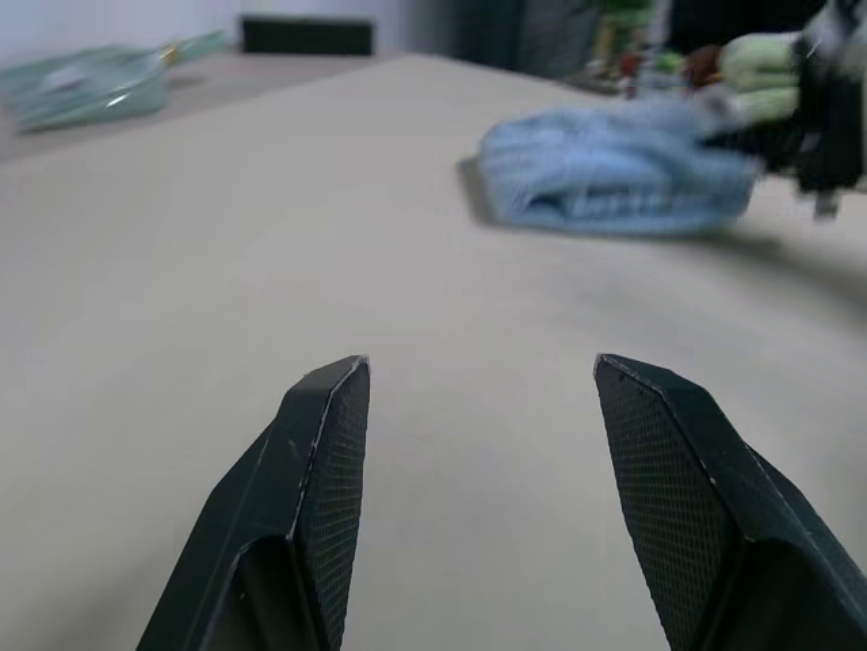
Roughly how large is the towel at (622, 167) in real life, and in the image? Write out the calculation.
True span ≈ 17.1 cm
Endpoints: (482, 175), (758, 161)
Span in pixels = √((758 − 482)² + (175 − 161)²) = 276 px
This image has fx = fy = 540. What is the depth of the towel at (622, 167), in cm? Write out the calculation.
Distance from the camera = focal length × true span ÷ span in pixels = 540 × 17.1 ÷ 276 = 33.5 cm
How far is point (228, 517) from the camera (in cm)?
6.1
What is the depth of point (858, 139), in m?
0.274
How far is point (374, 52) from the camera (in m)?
0.799
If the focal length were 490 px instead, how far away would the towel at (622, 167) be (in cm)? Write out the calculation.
Distance from the camera = focal length × true span ÷ span in pixels = 490 × 17.1 ÷ 276 = 30.4 cm
